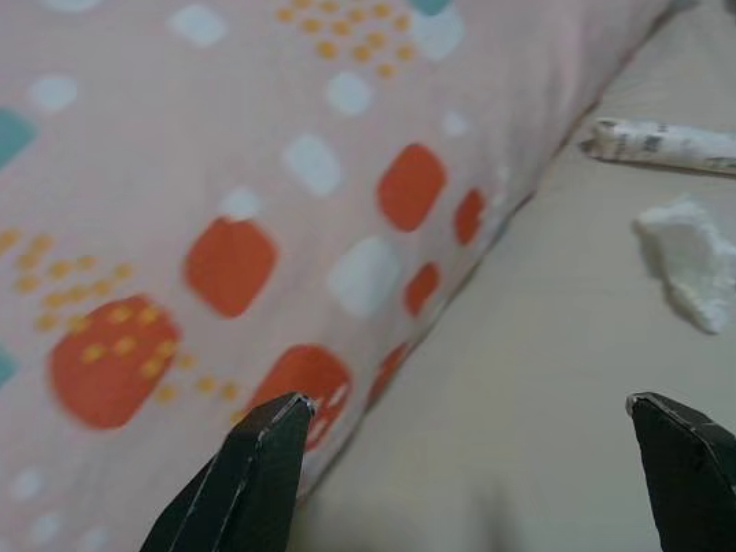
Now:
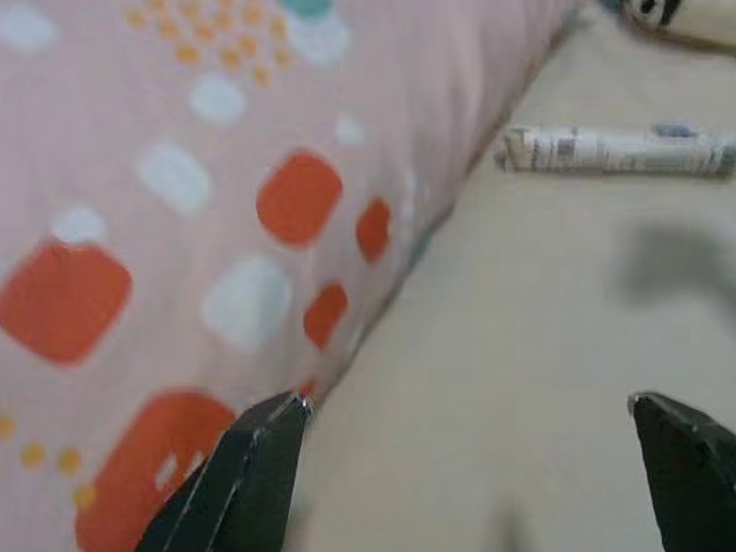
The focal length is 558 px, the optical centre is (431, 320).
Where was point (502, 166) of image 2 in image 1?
[586, 154]
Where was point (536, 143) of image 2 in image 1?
[624, 137]
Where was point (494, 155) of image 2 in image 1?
[580, 142]
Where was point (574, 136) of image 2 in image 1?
[662, 133]
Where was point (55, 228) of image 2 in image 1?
[223, 206]
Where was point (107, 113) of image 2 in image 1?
[262, 105]
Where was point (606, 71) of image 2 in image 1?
[704, 59]
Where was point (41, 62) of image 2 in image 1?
[213, 57]
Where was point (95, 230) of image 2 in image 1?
[252, 210]
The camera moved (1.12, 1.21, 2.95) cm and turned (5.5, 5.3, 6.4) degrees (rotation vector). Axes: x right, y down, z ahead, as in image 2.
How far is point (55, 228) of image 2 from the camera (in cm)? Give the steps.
In image 1: (223, 206)
Lens distortion: small
With the camera's turn undone = (223, 206) rotated by (-5.5, -5.3, -6.4) degrees = (156, 285)
Shift in x = 156 - 55 = 101 px
Pixels from centre = 156 - 431 = -275 px
Depth = (focal length × move right - pixels from centre × move ahead) / shift = (558 × 1.12 - (-275) × 2.95) / 101 = (624.96 - (-811.25)) / 101 = 1436.21 / 101 = 14.2 cm
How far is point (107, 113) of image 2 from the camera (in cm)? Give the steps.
In image 1: (262, 105)
Lens distortion: small
With the camera's turn undone = (262, 105) rotated by (-5.5, -5.3, -6.4) degrees = (190, 181)
Shift in x = 190 - 107 = 83 px
Pixels from centre = 190 - 431 = -241 px
Depth = (focal length × move right - pixels from centre × move ahead) / shift = (558 × 1.12 - (-241) × 2.95) / 83 = (624.96 - (-710.95)) / 83 = 1335.91 / 83 = 16.1 cm
